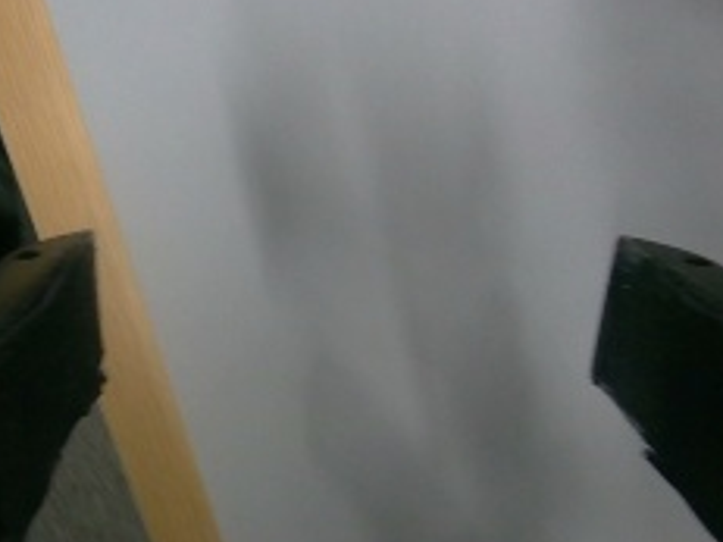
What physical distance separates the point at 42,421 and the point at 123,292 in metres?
0.090

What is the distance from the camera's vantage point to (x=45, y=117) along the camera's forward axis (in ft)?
0.470

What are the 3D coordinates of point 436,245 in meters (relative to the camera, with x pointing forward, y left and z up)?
(0.146, -0.015, 0.005)

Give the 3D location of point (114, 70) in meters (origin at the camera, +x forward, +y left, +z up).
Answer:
(0.139, 0.053, 0.043)

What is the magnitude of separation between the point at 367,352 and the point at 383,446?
0.024m

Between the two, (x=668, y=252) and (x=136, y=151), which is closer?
(x=668, y=252)

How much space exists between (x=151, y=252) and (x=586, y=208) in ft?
0.307

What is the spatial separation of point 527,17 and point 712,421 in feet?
0.269

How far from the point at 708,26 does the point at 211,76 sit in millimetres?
94

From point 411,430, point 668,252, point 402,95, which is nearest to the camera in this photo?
point 668,252

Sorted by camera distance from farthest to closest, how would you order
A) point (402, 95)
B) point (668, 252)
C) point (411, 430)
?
point (411, 430) → point (402, 95) → point (668, 252)

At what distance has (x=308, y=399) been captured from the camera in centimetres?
16.1

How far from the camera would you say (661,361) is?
89 mm

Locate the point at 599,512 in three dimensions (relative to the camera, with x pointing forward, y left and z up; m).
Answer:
(0.164, -0.053, -0.055)

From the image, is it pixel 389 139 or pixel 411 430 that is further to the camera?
pixel 411 430

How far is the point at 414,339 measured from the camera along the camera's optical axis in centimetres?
15.4

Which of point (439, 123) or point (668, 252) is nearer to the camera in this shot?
point (668, 252)

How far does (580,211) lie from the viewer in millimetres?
142

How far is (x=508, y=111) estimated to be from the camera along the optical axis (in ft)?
0.447

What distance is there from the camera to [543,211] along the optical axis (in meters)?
0.142

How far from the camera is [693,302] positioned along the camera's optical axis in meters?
0.084

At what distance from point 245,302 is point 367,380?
3.3 cm

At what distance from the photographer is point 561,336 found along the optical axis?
0.151 metres
